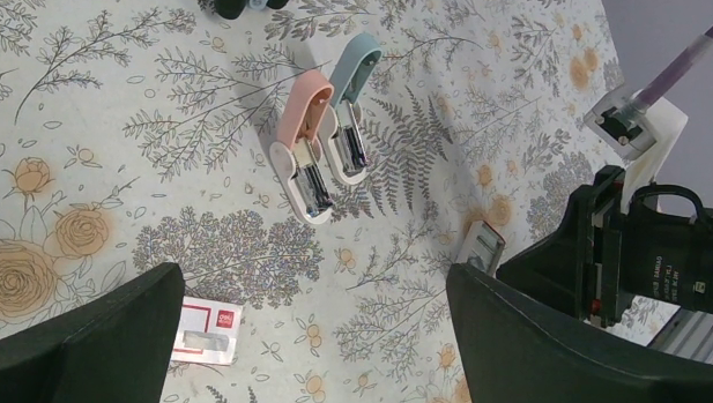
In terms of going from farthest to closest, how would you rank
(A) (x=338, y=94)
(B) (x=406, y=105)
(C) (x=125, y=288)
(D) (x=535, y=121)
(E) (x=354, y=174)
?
1. (D) (x=535, y=121)
2. (B) (x=406, y=105)
3. (E) (x=354, y=174)
4. (A) (x=338, y=94)
5. (C) (x=125, y=288)

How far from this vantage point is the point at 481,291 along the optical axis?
0.399 feet

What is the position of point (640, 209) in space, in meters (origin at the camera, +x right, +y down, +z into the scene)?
(0.184, 0.005, 0.333)

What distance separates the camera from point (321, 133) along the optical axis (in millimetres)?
364

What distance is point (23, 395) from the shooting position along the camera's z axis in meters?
0.066

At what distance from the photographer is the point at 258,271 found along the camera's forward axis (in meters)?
0.329

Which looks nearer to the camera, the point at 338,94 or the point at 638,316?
the point at 338,94

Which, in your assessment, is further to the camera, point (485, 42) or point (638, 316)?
point (638, 316)

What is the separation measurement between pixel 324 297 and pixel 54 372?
11.36 inches

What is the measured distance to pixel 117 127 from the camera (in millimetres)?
285

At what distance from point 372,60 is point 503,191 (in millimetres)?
232

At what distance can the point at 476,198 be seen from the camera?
0.473 meters

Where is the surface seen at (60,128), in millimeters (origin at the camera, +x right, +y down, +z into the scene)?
(-166, -41, 267)

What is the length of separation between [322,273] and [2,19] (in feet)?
0.814

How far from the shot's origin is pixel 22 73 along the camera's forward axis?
25.8 cm

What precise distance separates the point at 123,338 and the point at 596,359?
0.088 meters

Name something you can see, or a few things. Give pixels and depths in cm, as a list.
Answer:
- closed small red box (207, 329): 28.7 cm

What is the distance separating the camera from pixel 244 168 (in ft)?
1.089
